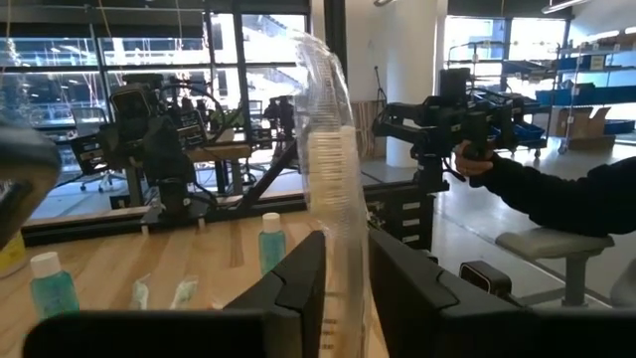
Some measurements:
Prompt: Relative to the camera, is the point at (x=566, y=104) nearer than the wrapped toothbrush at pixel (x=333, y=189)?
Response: No.

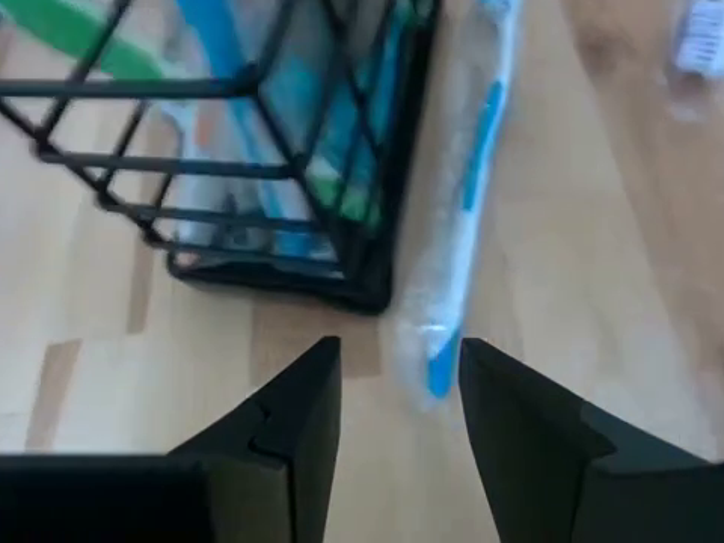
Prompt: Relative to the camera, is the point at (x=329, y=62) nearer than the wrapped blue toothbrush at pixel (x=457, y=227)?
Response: Yes.

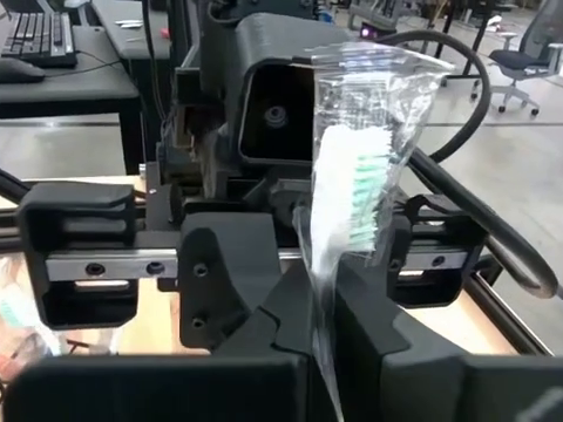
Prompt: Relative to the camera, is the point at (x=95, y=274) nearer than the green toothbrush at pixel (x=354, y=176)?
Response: No.

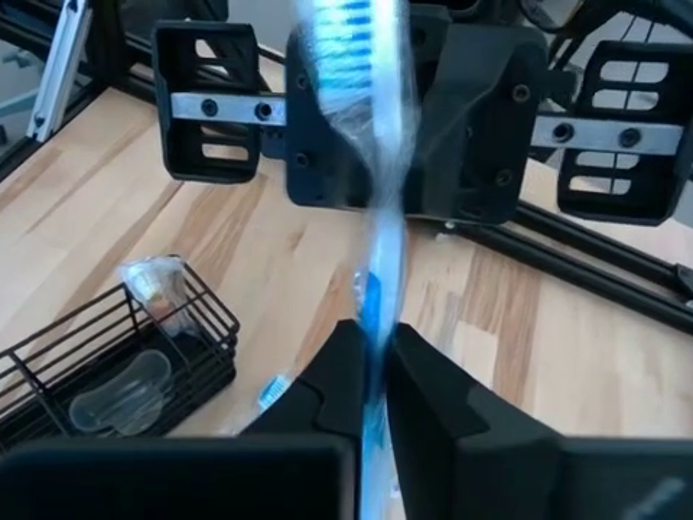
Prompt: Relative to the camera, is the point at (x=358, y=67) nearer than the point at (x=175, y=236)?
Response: Yes.

